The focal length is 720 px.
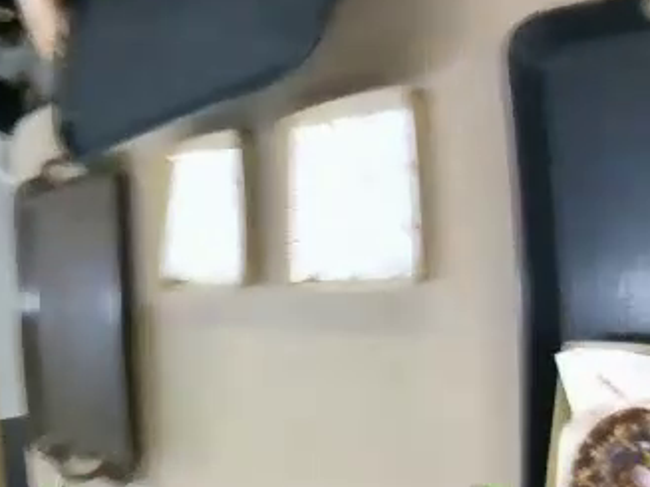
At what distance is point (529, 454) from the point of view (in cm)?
44.4

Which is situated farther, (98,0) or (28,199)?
(28,199)

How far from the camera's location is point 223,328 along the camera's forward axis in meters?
0.688

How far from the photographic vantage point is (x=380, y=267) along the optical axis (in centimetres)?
56.2

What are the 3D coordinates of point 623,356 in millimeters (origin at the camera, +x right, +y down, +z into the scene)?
(177, 63, 399)

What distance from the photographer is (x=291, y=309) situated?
2.058ft

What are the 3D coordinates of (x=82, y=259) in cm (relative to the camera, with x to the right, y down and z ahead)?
(-30.1, 1.7, 86.6)

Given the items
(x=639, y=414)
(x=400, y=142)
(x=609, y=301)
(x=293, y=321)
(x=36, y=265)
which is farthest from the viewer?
(x=36, y=265)

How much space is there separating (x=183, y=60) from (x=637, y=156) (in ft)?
1.083

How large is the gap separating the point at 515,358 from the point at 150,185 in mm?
456

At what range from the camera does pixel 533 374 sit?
0.447m

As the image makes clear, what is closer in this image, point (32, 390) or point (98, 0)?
point (98, 0)

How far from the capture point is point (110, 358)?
2.708 ft

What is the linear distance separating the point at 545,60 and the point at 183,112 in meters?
0.264

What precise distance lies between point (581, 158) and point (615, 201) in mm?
36

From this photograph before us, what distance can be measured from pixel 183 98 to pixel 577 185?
0.288 meters

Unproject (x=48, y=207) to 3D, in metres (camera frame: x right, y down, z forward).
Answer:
(-0.374, -0.053, 0.934)

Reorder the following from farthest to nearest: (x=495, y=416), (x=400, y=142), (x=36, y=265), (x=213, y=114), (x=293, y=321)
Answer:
(x=36, y=265)
(x=213, y=114)
(x=293, y=321)
(x=400, y=142)
(x=495, y=416)

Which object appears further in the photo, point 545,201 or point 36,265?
point 36,265

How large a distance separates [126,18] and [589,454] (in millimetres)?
501

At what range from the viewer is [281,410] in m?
0.638

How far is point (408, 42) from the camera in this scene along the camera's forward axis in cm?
54.4

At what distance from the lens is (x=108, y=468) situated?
81.6 cm
